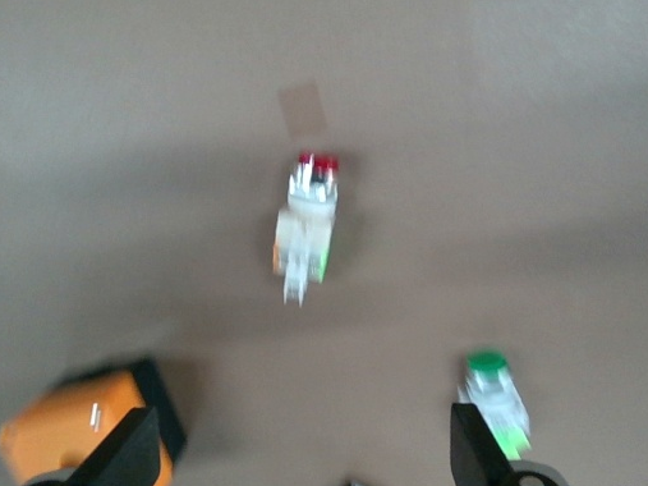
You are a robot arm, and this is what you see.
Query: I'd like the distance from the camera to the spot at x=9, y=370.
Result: Somewhere near 35.8 cm.
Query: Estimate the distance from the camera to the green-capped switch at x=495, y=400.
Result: The camera is 30.6 cm from the green-capped switch at x=495, y=400.
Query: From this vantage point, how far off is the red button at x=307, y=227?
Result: Approximately 27.7 cm.
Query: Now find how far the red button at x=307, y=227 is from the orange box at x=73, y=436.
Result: 17.9 cm or so.
